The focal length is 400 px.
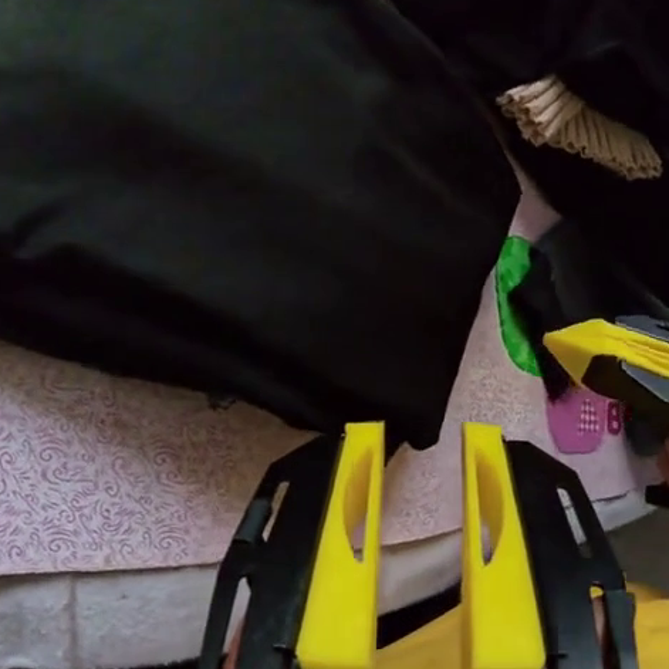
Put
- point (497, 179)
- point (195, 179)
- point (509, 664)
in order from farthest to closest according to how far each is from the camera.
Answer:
point (497, 179) > point (195, 179) > point (509, 664)

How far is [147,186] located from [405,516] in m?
0.268

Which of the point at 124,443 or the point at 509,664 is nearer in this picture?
the point at 509,664

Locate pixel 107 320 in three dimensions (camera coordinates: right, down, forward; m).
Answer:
(-0.105, -0.011, 0.174)

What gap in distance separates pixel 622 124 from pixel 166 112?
476 millimetres

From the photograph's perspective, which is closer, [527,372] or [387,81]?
[387,81]

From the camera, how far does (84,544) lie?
0.174 meters

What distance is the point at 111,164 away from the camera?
17.0 centimetres

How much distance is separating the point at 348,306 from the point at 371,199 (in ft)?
0.218

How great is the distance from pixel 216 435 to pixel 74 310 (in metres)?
0.104

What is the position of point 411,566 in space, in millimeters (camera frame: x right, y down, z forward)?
(58, 183, 277)

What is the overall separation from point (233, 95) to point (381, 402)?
185mm

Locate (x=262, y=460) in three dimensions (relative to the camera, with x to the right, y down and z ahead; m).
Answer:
(-0.045, 0.074, 0.233)

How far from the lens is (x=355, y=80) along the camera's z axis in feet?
0.763

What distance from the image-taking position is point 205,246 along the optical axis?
0.186 meters

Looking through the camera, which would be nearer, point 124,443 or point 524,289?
point 124,443

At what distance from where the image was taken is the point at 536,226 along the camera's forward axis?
1.405 feet

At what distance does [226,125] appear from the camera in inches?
7.70

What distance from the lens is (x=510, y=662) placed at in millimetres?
46

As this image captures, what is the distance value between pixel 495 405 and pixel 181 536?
283 millimetres

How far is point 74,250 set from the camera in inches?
6.37

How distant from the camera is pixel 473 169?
0.279 m

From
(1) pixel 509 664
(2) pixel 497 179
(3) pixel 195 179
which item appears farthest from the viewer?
(2) pixel 497 179
